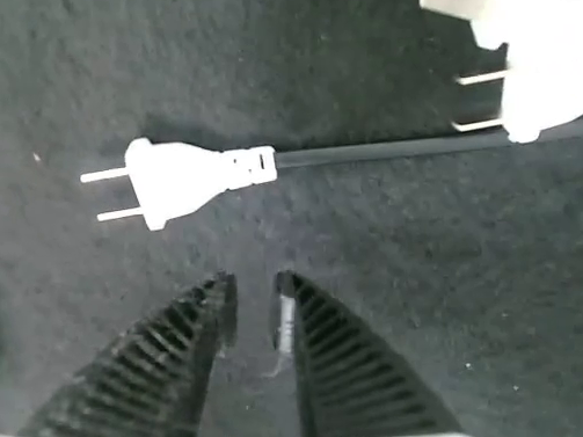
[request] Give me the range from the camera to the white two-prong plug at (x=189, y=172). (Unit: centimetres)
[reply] 15
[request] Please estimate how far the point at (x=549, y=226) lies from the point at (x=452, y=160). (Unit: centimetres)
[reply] 4
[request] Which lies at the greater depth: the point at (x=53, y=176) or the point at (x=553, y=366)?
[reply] point at (x=553, y=366)
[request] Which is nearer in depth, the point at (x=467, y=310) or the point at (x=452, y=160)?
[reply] point at (x=452, y=160)
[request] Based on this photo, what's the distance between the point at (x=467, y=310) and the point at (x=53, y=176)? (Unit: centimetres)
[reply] 14
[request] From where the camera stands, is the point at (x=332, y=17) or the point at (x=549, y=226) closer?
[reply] point at (x=332, y=17)
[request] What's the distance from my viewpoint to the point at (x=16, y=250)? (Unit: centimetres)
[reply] 17
